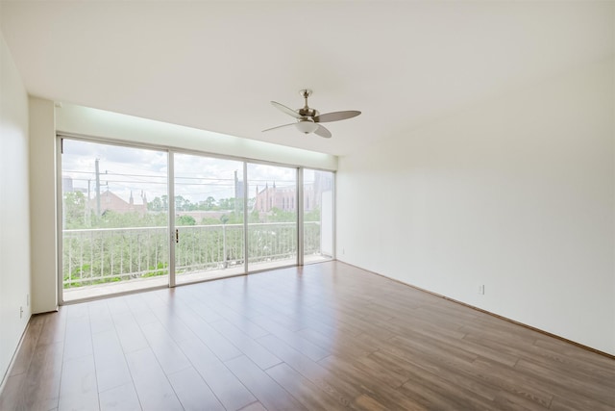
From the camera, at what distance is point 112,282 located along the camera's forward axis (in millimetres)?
4383

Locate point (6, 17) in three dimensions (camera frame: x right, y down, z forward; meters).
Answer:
(-2.01, -1.25, 1.81)

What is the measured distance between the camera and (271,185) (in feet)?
18.0

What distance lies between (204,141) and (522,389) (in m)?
4.72

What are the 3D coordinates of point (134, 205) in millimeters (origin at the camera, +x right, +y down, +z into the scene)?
(-2698, 0, 4207)

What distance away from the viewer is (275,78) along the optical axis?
8.43 ft

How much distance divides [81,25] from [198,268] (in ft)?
13.1

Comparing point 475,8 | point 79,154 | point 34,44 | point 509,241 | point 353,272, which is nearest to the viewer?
point 475,8

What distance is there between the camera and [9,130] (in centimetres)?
222

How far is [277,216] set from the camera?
18.8ft

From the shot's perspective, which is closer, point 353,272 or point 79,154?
point 79,154

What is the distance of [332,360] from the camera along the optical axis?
2.24 metres

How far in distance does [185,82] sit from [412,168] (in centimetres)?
342

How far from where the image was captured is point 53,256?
10.4ft

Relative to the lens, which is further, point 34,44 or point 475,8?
point 34,44

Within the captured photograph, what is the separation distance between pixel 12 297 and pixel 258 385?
225 centimetres

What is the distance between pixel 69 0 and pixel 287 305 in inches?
132

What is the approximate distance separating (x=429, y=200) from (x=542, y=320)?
1.89 meters

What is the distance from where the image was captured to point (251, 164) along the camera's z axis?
202 inches

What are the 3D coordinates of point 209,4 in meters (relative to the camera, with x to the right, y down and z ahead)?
(-0.61, -1.26, 1.70)

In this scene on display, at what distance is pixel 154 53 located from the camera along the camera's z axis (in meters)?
2.19

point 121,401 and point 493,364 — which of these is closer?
point 121,401

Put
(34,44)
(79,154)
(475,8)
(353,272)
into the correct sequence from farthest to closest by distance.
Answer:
1. (353,272)
2. (79,154)
3. (34,44)
4. (475,8)
